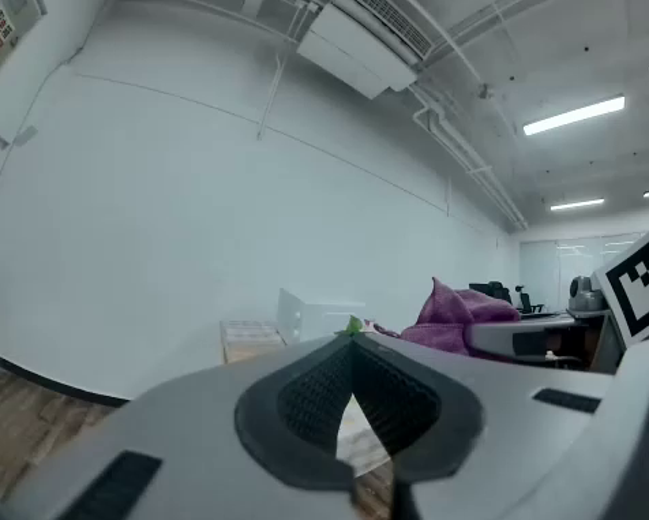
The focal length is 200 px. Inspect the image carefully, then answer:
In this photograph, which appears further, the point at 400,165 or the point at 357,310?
the point at 400,165

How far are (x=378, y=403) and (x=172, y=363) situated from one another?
155.8 cm

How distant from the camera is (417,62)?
3.708 feet

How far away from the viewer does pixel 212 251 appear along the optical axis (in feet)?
4.09

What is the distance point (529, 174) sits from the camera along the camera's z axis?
10.056ft

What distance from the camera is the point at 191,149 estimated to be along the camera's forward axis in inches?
44.41

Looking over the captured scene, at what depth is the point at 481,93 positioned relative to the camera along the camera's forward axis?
1.15 metres

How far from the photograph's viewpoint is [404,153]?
2.13m

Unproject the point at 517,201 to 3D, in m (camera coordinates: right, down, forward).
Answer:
(4.784, -1.352, 3.720)

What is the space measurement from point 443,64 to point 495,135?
1.86m

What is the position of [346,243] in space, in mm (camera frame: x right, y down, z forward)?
(191, -139, 1744)

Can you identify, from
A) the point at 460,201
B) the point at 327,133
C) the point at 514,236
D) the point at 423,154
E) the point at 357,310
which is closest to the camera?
the point at 357,310

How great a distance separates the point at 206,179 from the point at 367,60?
1.55 metres

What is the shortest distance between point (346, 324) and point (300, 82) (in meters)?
1.97

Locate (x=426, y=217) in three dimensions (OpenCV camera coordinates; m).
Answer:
(1.259, -0.512, 2.328)

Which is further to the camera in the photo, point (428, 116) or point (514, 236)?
point (514, 236)

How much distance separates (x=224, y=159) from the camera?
123.8cm

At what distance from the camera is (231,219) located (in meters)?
1.29

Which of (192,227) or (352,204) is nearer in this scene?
(192,227)

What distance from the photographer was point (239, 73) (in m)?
1.20

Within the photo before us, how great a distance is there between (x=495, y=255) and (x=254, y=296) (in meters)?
5.00

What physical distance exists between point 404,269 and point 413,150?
151.2cm

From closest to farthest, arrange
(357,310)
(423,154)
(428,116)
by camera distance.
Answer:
(357,310)
(428,116)
(423,154)
